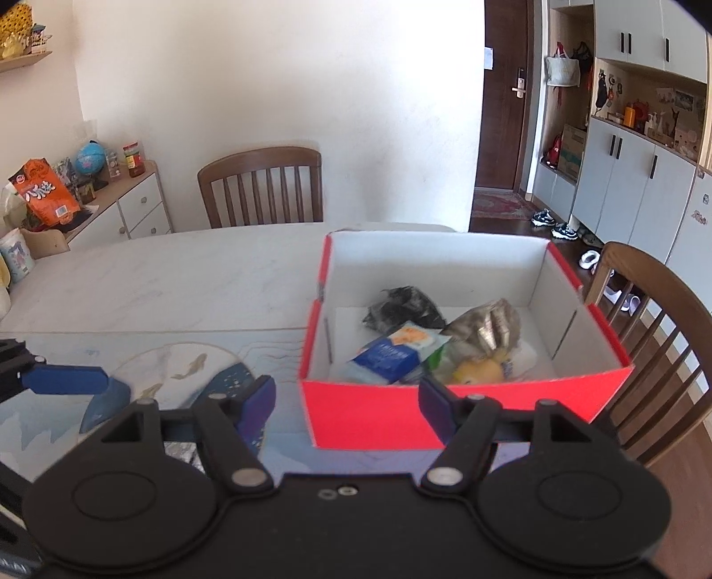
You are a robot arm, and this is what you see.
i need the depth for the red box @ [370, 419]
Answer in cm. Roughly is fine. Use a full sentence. From the look of it, the red box @ [370, 419] is 24 cm from the camera.
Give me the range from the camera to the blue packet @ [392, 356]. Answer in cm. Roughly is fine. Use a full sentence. The blue packet @ [392, 356] sits 28 cm from the camera.
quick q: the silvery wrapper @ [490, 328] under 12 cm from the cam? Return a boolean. False
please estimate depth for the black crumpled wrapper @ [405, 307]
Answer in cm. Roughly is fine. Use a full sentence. The estimated depth of the black crumpled wrapper @ [405, 307] from the camera is 34 cm.
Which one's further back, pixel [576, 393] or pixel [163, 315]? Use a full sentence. Given pixel [576, 393] and pixel [163, 315], the farther one from the lens is pixel [163, 315].
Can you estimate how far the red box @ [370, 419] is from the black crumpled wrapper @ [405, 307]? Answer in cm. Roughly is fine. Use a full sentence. The Euclidean distance from the black crumpled wrapper @ [405, 307] to the red box @ [370, 419] measures 14 cm.
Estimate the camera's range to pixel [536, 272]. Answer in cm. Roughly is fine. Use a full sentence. The camera is separated from pixel [536, 272] by 38 cm.
